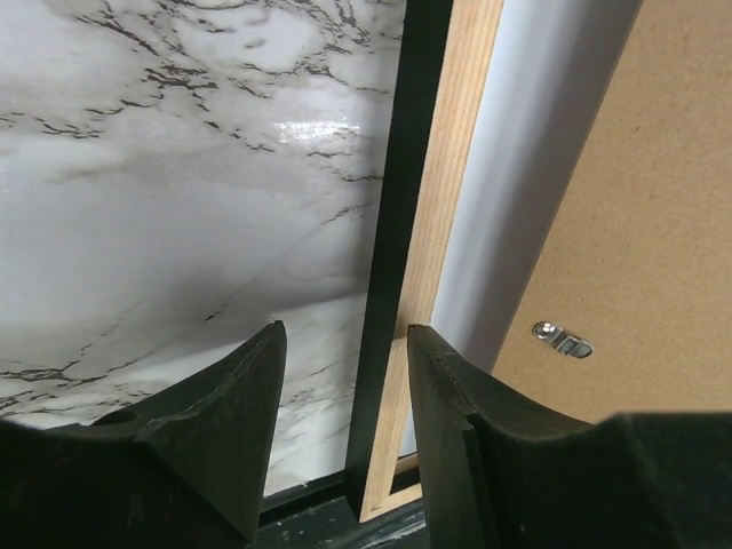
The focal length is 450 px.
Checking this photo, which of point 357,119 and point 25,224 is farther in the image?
point 357,119

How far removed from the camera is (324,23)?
110mm

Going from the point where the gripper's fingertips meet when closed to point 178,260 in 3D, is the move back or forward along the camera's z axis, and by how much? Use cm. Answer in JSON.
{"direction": "back", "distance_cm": 2.3}

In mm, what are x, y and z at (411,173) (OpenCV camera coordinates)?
(12, -31, 129)

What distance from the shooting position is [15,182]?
9.9 cm

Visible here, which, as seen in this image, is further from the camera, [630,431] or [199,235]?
[199,235]

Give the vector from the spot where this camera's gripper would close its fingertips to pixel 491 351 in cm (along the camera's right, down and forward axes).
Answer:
(6.7, 1.7, 7.4)

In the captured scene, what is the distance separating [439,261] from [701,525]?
11.9 centimetres

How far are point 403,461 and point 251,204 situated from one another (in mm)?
164

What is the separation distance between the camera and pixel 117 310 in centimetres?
12.6

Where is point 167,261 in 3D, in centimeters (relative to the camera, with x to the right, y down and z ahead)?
(-5.6, -0.5, 12.5)

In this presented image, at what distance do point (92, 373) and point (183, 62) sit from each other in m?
0.093

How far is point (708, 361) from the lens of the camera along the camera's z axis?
5.75 inches

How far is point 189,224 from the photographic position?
12.2cm

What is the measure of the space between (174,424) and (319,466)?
16.6 centimetres

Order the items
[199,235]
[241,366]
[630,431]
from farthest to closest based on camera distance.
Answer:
[199,235]
[241,366]
[630,431]

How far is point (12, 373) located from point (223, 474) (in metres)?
0.083

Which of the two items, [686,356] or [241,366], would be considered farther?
[686,356]

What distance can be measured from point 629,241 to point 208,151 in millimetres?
137

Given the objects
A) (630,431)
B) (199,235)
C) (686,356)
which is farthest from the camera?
(686,356)

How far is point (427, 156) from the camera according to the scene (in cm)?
12.3

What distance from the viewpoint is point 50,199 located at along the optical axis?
10.4cm

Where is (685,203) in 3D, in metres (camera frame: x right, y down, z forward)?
(0.098, -0.024, 0.136)

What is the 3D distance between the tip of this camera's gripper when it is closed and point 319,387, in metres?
0.045

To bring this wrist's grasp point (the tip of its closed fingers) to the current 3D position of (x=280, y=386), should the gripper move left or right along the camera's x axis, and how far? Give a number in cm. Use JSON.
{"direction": "left", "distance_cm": 2.1}

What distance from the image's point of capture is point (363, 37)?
11.6 cm

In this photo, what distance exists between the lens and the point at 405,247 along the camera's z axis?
0.454 ft
